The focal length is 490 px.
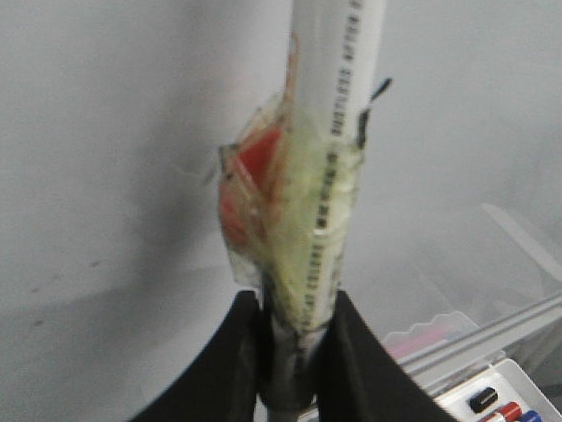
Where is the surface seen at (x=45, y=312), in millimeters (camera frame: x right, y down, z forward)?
(-58, 25, 125)

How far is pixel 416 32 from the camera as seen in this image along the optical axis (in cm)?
13.0

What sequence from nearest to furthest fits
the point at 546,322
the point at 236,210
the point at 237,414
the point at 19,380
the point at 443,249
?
1. the point at 237,414
2. the point at 236,210
3. the point at 19,380
4. the point at 443,249
5. the point at 546,322

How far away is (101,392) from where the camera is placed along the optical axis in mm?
161

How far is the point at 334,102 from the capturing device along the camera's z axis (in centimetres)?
7.5

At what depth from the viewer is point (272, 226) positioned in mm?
85

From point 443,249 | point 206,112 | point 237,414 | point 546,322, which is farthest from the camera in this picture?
point 546,322

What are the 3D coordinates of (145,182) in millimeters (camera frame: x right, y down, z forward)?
(-31, -7, 114)

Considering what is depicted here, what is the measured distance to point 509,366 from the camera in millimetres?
568

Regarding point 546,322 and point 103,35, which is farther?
point 546,322

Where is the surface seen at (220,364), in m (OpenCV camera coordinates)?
(-0.010, 0.025, 0.082)

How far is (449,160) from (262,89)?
0.098 metres

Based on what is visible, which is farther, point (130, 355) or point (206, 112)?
point (130, 355)

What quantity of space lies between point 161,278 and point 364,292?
110 millimetres

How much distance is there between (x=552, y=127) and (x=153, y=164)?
0.182 metres

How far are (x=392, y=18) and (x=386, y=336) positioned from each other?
201mm

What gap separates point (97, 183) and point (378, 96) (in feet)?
0.257

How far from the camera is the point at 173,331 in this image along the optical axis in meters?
0.160

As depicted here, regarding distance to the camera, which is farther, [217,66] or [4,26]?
[217,66]

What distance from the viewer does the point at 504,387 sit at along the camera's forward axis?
553mm

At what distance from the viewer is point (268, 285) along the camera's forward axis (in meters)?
0.091

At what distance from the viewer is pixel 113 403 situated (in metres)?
0.170

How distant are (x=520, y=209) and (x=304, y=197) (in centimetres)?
21.8
